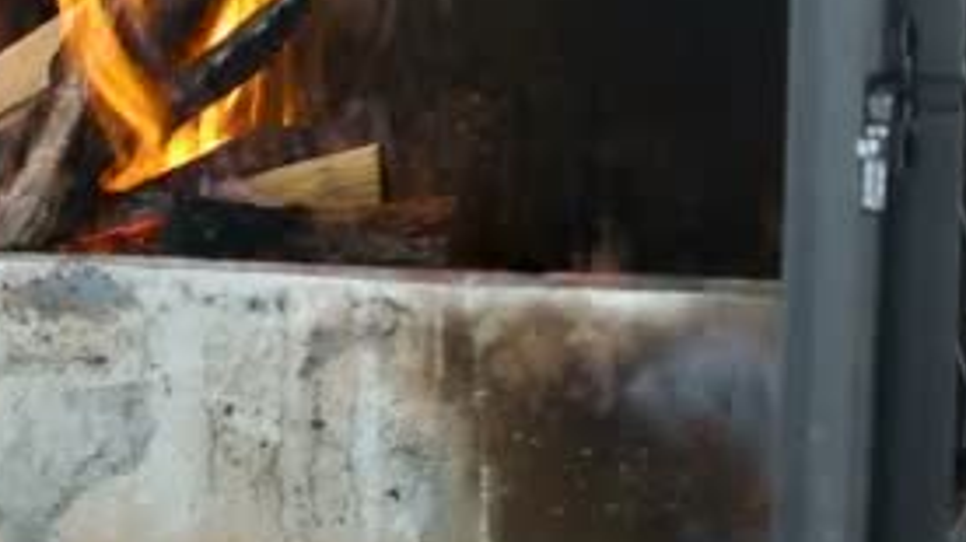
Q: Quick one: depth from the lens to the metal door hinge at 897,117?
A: 5.1 feet.
